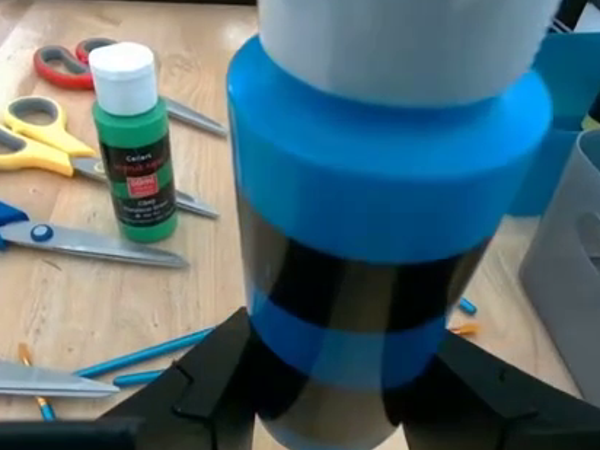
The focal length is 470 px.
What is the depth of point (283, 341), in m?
0.070
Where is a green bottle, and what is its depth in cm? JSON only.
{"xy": [130, 108], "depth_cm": 20.4}
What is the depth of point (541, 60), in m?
0.352
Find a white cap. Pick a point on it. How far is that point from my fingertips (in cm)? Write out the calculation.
Where the fingertips would meet: at (322, 326), depth ≈ 10.9 cm
White cap: at (123, 60), depth ≈ 19.8 cm
Forward = object depth − fingertip depth = 19.8 − 10.9 = 8.9 cm
Right of the fingertips ≈ -7.5 cm
Down from the fingertips ≈ -9.7 cm
Straight-line distance = √(forward² + right² + down²) = √(8.9² + (-7.5)² + (-9.7)²) = 15.2 cm
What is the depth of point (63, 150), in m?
0.299
